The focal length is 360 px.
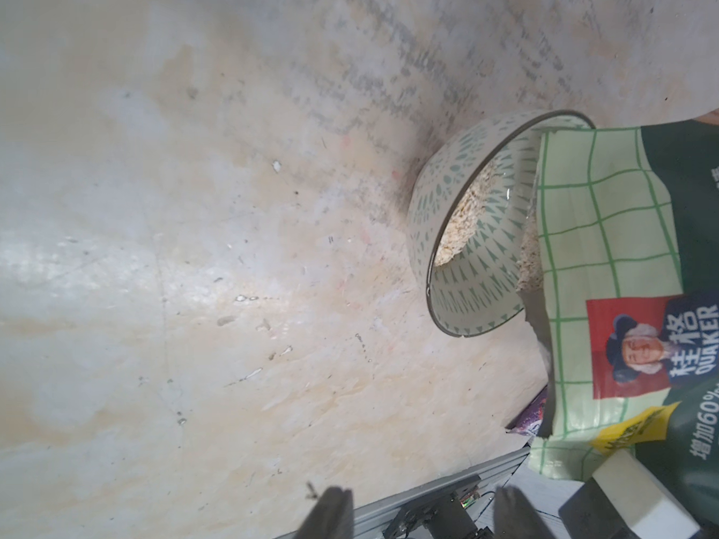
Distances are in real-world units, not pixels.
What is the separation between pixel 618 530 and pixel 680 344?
3.05 inches

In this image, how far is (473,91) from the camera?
0.188m

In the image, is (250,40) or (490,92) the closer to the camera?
(250,40)

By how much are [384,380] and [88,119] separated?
232 millimetres

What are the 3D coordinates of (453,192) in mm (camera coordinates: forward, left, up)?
(139, -38, 28)

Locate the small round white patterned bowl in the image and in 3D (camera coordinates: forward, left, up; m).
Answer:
(431, 197), at (0.152, -0.032, 0.028)

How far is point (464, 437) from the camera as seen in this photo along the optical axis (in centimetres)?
46.2

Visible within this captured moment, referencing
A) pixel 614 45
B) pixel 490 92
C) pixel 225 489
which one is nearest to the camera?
pixel 490 92

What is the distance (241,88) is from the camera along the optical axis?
5.61 inches

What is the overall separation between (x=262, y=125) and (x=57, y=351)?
118mm

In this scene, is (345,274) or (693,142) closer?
(693,142)

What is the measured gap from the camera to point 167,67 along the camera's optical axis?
0.131 meters

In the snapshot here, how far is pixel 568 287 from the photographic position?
0.412 feet

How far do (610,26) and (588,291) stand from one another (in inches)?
7.24

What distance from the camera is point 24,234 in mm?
137

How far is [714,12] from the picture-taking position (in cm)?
25.0

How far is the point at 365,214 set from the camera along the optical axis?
0.197 meters

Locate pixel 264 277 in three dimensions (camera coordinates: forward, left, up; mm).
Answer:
(188, 46, -5)
